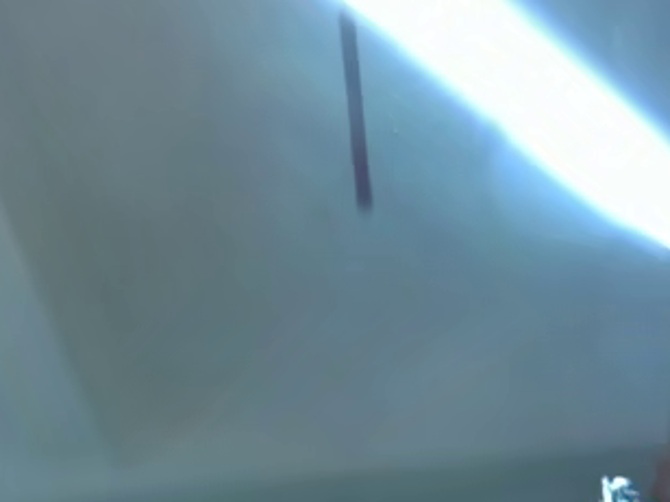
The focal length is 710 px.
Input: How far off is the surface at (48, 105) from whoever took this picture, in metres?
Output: 1.830 metres
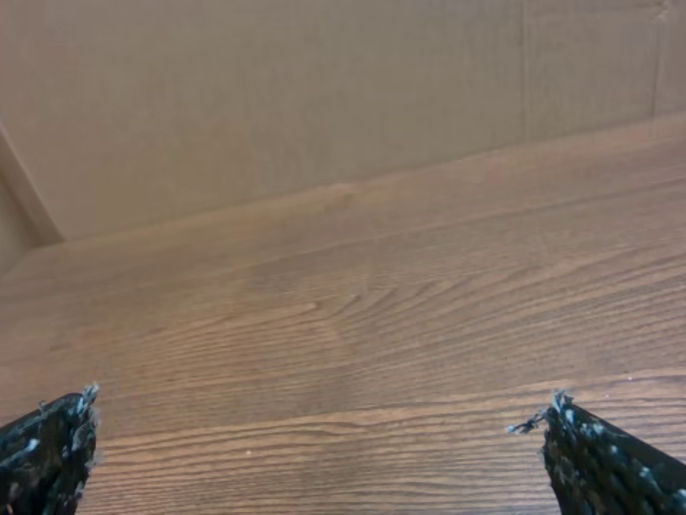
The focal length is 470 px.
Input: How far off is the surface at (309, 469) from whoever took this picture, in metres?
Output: 0.272 metres
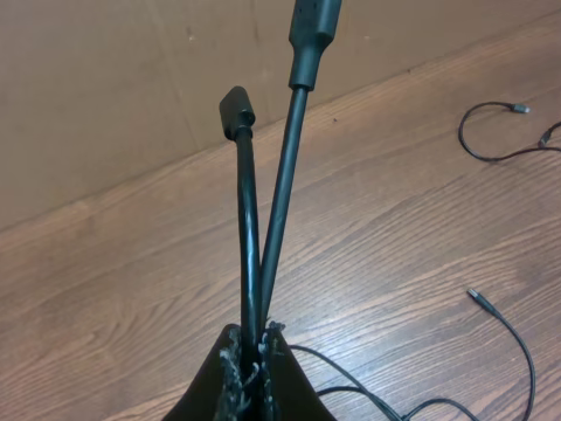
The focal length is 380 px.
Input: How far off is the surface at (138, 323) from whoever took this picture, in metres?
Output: 0.556 metres
